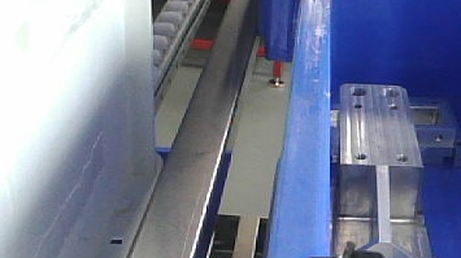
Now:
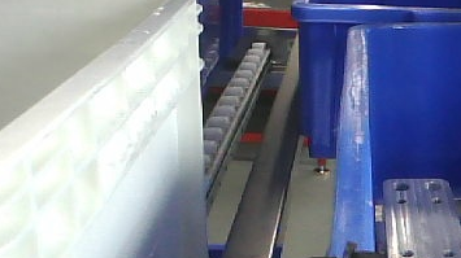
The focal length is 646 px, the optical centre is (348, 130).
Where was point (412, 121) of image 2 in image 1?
[373, 25]
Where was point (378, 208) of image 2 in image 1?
[334, 113]
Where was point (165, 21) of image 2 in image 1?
out of view
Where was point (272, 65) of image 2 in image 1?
out of view
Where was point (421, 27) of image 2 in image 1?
out of view
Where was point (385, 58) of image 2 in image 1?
out of view
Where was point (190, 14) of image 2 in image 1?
out of view
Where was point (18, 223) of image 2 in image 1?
out of view
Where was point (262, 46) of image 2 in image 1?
out of view
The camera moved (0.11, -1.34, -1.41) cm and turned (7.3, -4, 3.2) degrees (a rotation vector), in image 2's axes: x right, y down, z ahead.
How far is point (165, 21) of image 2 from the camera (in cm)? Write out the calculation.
In image 1: out of view, so can't triangulate
Estimated depth ≈ 34.1 cm
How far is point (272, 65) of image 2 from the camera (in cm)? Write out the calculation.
In image 1: out of view, so can't triangulate
Estimated depth ≈ 108.0 cm
